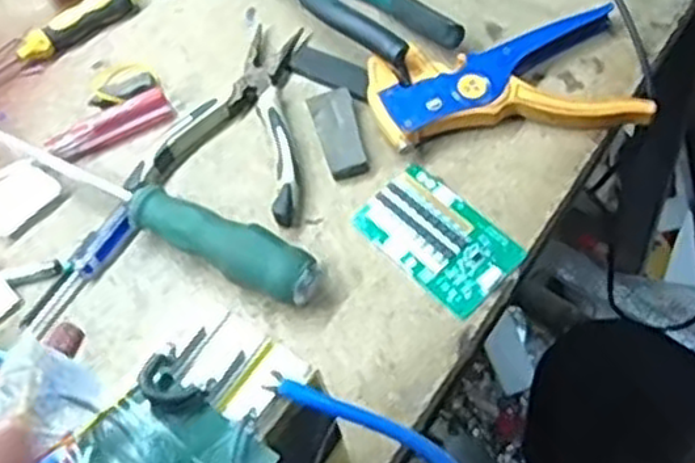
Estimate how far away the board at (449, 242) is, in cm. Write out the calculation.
Opposite edges: (379, 189), (496, 289)
True span across the line of sight ≈ 8.8 cm
Apparent span = √((496 - 379)² + (289 - 189)²) = 154 px
Focal length ≈ 870 px
Distance from the camera = focal length · true span / apparent span = 870 · 8.8 / 154 = 49.7 cm
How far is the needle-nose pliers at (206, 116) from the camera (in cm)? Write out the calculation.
Opposite edges: (294, 33), (293, 226)
True span across the line of sight ≈ 12.2 cm
Apparent span = √((294 - 293)² + (226 - 33)²) = 193 px
Distance from the camera = focal length · true span / apparent span = 870 · 12.2 / 193 = 55.0 cm
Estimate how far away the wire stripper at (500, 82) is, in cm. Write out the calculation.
Opposite edges: (398, 151), (645, 98)
True span across the line of sight ≈ 15.8 cm
Apparent span = √((645 - 398)² + (151 - 98)²) = 253 px
Distance from the camera = focal length · true span / apparent span = 870 · 15.8 / 253 = 54.3 cm
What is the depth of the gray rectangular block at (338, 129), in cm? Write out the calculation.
Opposite edges: (326, 91), (354, 177)
True span across the line of sight ≈ 5.6 cm
Apparent span = √((354 - 326)² + (177 - 91)²) = 90 px
Distance from the camera = focal length · true span / apparent span = 870 · 5.6 / 90 = 54.1 cm
